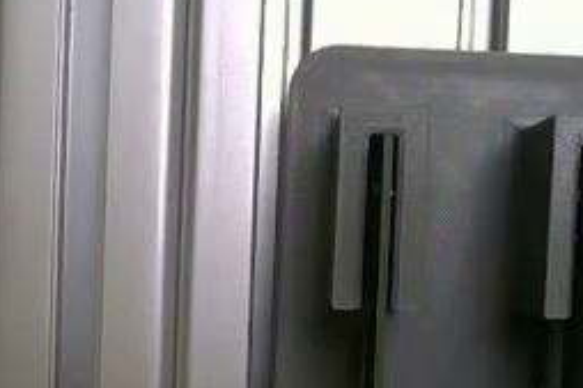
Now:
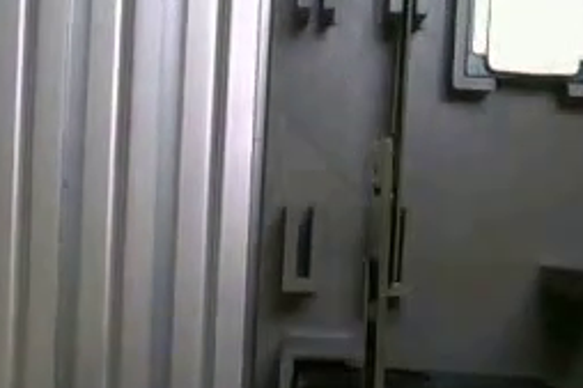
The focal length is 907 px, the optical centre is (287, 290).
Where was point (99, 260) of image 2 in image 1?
out of view
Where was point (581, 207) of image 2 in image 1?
out of view
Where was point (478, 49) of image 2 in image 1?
out of view
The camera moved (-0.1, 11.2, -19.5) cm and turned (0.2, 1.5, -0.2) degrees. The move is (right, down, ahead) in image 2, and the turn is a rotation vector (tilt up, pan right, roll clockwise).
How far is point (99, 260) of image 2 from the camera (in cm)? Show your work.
Same point in image 1: out of view, so can't triangulate
Estimated depth ≈ 37.7 cm
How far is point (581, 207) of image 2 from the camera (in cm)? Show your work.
Same point in image 1: out of view, so can't triangulate
Estimated depth ≈ 37.6 cm
